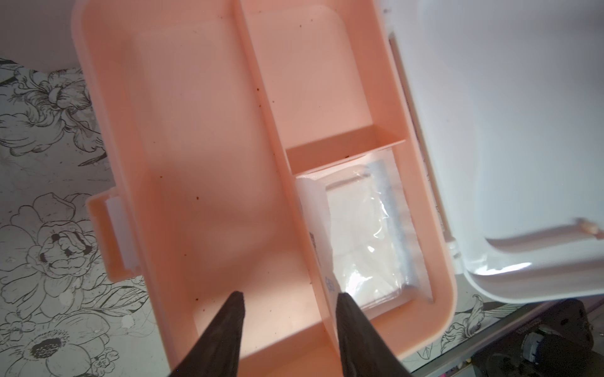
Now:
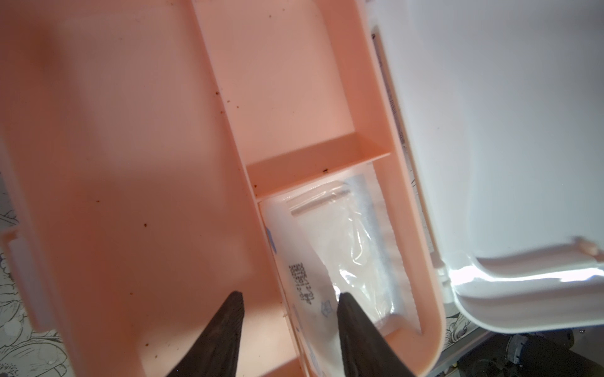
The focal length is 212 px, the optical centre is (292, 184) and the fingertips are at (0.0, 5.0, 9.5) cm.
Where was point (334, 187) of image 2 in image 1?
[357, 170]
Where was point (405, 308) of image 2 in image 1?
[418, 280]
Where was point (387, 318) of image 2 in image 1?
[402, 289]
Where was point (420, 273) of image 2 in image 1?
[433, 248]
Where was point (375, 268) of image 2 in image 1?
[392, 243]
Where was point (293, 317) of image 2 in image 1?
[318, 284]
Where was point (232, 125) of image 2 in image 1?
[274, 116]
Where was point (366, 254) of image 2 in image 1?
[384, 230]
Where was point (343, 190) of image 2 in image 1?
[365, 173]
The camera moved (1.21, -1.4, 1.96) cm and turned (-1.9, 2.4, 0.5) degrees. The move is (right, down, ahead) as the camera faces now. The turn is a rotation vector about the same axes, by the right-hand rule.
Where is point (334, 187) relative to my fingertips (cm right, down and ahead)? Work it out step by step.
In image 1: (357, 170)
Lens distortion: small
Corrected for the turn = (357, 170) rotated by (1.9, -2.4, -0.5) degrees = (347, 163)
Disparity in y = 163 - 187 = -24 px
Pixels from centre = 163 - 184 = -21 px
Depth = (focal length × move down - pixels from centre × move ahead) / disparity = (212 × (-1.4) - (-21) × 1.96) / (-24) = (-296.8 - (-41.16)) / (-24) = -255.64 / (-24) = 10.7 cm
Right of the camera = (x - centre x) × depth / focal length = (334 - 292) × 10.7 / 212 = 2.1 cm
Down from the camera = (y - centre y) × depth / focal length = (187 - 184) × 10.7 / 212 = 0.2 cm
Offset = (right, down, depth) - fingertips = (2.1, 0.2, 10.7) - (0.0, 5.0, 9.5) = (2.1, -4.8, 1.2) cm
Between the fingers? no
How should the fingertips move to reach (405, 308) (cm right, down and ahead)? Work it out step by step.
In image 1: (418, 280)
Lens distortion: small
Corrected for the turn = (418, 280) rotated by (1.9, -2.4, -0.5) degrees = (405, 269)
Disparity in y = 269 - 308 = -39 px
Pixels from centre = 269 - 184 = 85 px
Depth = (focal length × move down - pixels from centre × move ahead) / disparity = (212 × (-1.4) - 85 × 1.96) / (-39) = (-296.8 - 166.6) / (-39) = -463.4 / (-39) = 11.9 cm
Right of the camera ≈ 6.4 cm
Down from the camera ≈ 6.6 cm
Offset = (right, down, depth) - fingertips = (6.4, 6.6, 11.9) - (0.0, 5.0, 9.5) = (6.4, 1.6, 2.4) cm
Between the fingers? no
